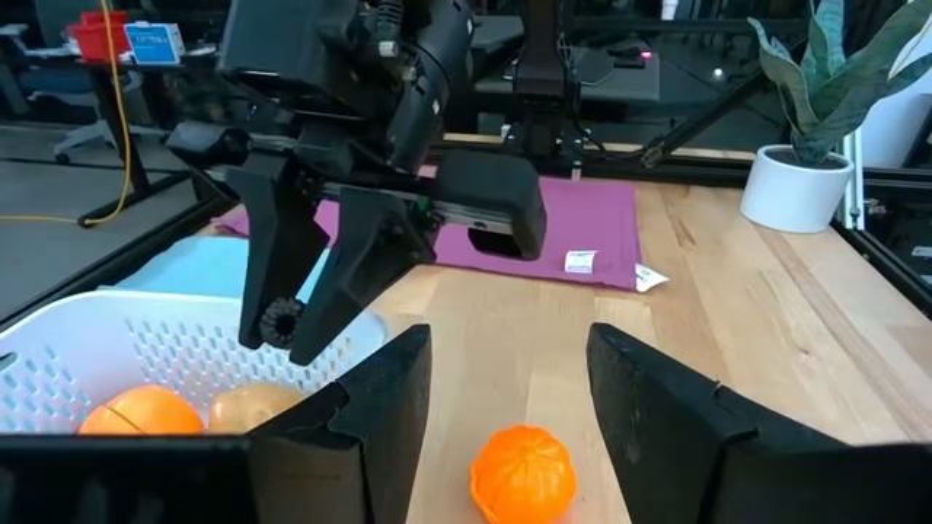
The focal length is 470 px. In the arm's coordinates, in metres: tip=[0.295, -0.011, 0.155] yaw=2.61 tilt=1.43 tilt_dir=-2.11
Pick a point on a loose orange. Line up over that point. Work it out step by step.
Loose orange: at (526, 470)
Going straight down, the gripper lands: below the image
Offset right in the image ≈ 0.020 m
Offset up in the image ≈ 0.069 m
Image right, in the arm's axes = (cos(yaw), sin(yaw)) = (cos(2.61), sin(2.61)) = (-0.862, 0.507)
Image up, in the arm's axes = (-sin(yaw), cos(yaw)) = (-0.507, -0.862)
Move = offset right × image right + offset up × image up = 0.020 × (-0.862, 0.507) + 0.069 × (-0.507, -0.862) = (-0.052, -0.049) m
Target = tip + move = (0.295, -0.011) + (-0.052, -0.049) = (0.243, -0.060) m
Length of the move = √((-0.052)² + (-0.049)²) = 0.071 m
Lined up to begin with (within 0.02 m)? 0.071 ≥ 0.02, so no
